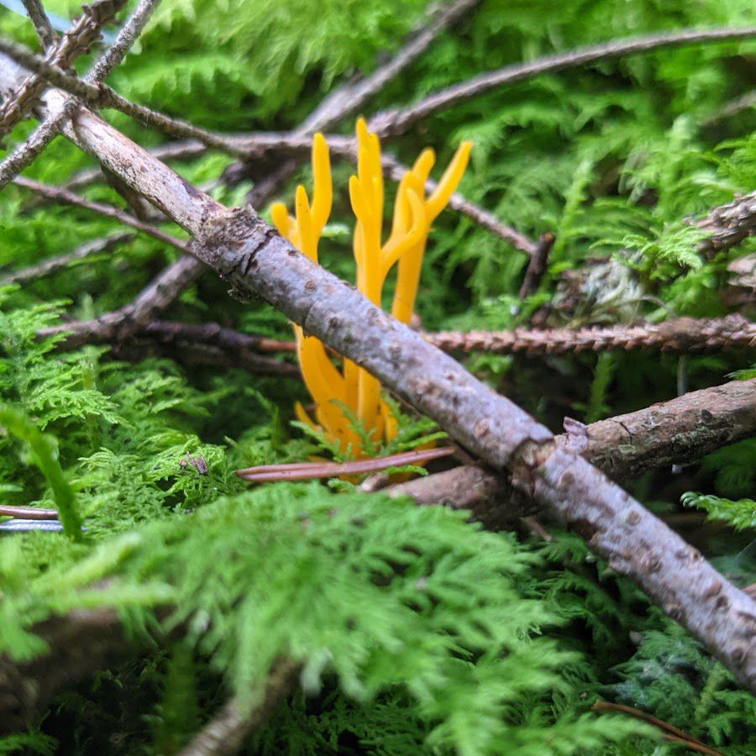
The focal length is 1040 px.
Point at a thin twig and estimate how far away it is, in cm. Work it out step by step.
Position in the image: (338, 466)
Endpoints: (239, 476), (453, 453)
Span in pixels = √((453 - 239)² + (476 - 453)²) = 215 px
Actual span ≈ 3.1 cm
Distance from the camera = focal length · actual span / span in pixels = 1040 · 3.1 / 215 = 15.0 cm
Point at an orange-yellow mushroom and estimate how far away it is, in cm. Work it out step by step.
Position in the image: (370, 272)
Endpoints: (342, 448), (377, 139)
Span in pixels = √((377 - 342)² + (448 - 139)²) = 311 px
Actual span ≈ 5.1 cm
Distance from the camera = focal length · actual span / span in pixels = 1040 · 5.1 / 311 = 17.1 cm
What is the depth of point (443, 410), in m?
0.133
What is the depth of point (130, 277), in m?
0.199
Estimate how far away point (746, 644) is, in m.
0.118
